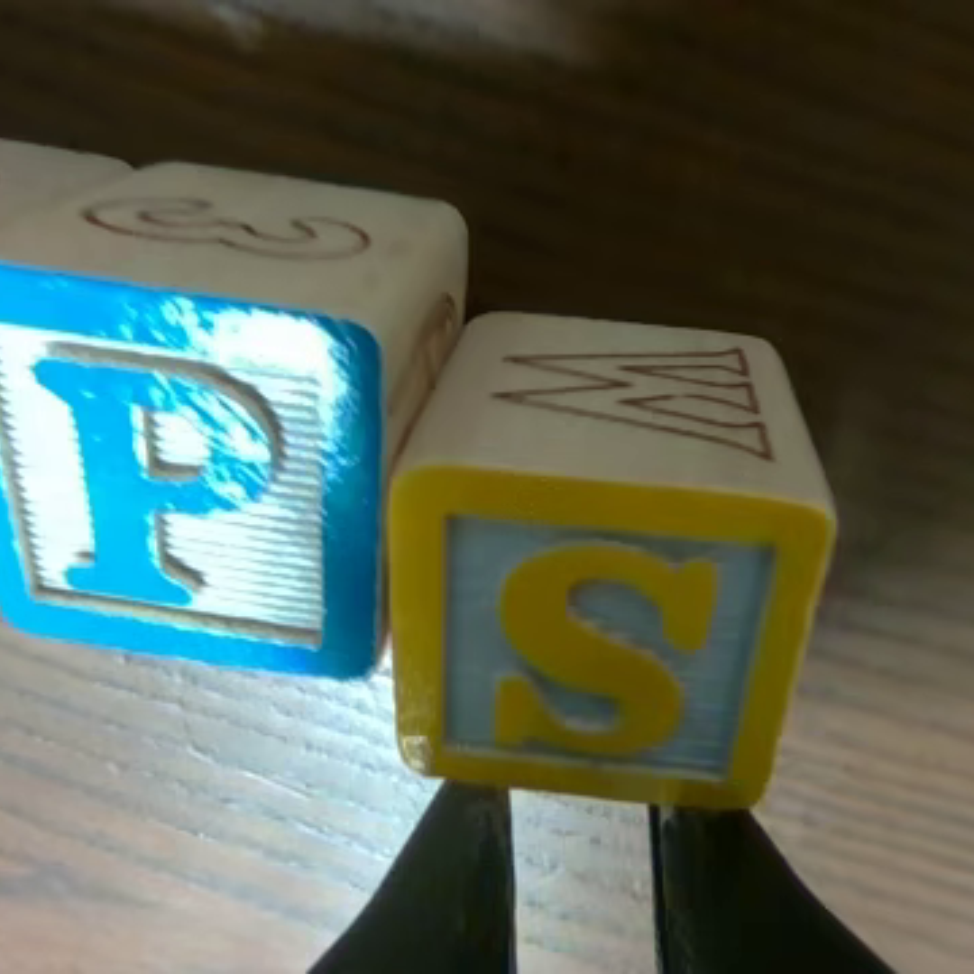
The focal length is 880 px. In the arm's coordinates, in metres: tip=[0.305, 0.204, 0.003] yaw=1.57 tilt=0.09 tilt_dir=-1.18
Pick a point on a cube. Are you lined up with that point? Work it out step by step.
Cube: at (615, 515)
Spot straight below the gripper: (566, 713)
Error right in the image ≈ 0.005 m
Error up in the image ≈ 0.045 m
Image right, in the arm's axes = (cos(yaw), sin(yaw)) = (cos(1.57), sin(1.57)) = (0.001, 1.000)
Image up, in the arm's axes = (-sin(yaw), cos(yaw)) = (-1.000, 0.001)
Move = error right × image right + error up × image up = 0.005 × (0.001, 1.000) + 0.045 × (-1.000, 0.001) = (-0.045, 0.005) m
Goal = tip + move = (0.305, 0.204) + (-0.045, 0.005) = (0.260, 0.209) m
Length of the move = √((-0.045)² + 0.005²) = 0.045 m
Lined up (within 0.02 m)? 0.045 ≥ 0.02, so no
